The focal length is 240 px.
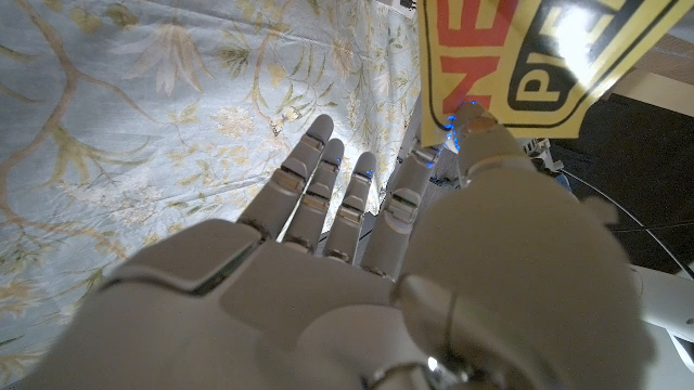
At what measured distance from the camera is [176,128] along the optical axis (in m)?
0.44

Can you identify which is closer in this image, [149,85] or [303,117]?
[149,85]

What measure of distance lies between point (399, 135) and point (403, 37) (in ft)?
1.21

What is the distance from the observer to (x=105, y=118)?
36.5 cm

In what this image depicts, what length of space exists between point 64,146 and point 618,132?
71.75 inches

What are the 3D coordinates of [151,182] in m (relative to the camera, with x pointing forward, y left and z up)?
(0.468, 0.389, 0.037)

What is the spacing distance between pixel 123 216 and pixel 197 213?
138 mm

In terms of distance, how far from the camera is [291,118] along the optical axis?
1.968 ft

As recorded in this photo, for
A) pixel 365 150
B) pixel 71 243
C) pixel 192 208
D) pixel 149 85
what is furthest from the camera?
pixel 365 150

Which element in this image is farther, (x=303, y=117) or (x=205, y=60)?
(x=303, y=117)

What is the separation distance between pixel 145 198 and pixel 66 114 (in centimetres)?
17.9

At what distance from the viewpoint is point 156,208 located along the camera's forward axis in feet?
1.67

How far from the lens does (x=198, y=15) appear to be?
0.38 m

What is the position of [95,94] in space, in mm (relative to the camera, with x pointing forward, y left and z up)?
(345, 366, 144)

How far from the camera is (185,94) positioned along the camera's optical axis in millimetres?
416

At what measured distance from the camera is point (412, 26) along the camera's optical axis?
83.9 cm

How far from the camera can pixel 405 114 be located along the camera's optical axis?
1.06 m

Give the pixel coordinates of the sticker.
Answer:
[542, 65]
